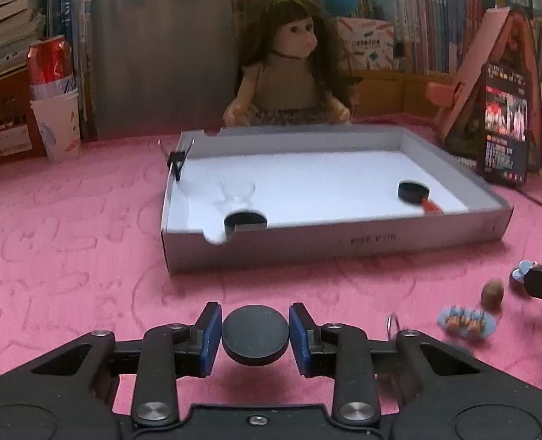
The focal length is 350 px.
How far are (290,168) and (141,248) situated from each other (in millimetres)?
199

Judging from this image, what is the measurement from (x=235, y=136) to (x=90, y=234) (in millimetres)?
218

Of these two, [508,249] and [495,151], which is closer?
[508,249]

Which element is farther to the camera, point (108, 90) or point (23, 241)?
point (108, 90)

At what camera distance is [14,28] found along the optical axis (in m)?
0.354

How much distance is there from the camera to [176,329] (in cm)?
10.5

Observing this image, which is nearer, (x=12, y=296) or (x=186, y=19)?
(x=12, y=296)

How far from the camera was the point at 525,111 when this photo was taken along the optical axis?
1.218 feet

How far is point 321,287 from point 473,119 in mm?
394

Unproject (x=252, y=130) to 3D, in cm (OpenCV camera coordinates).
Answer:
(-2.3, -11.2, 42.4)

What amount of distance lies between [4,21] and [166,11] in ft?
0.877

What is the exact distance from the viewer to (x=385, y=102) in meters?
0.599

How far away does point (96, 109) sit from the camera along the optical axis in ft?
1.575

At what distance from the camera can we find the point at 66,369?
7.6 centimetres

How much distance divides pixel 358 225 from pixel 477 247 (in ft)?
0.429

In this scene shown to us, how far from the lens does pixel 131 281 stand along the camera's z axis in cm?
22.7

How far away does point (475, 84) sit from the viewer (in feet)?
1.340

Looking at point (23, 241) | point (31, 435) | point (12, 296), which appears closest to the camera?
point (31, 435)

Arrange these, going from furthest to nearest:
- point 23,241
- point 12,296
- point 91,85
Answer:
point 91,85
point 23,241
point 12,296

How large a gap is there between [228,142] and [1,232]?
0.286 m

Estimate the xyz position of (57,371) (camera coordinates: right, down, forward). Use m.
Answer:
(-0.057, 0.040, 0.073)

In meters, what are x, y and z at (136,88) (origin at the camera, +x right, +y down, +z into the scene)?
(-0.212, -0.210, 0.491)

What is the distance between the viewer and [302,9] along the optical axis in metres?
0.404
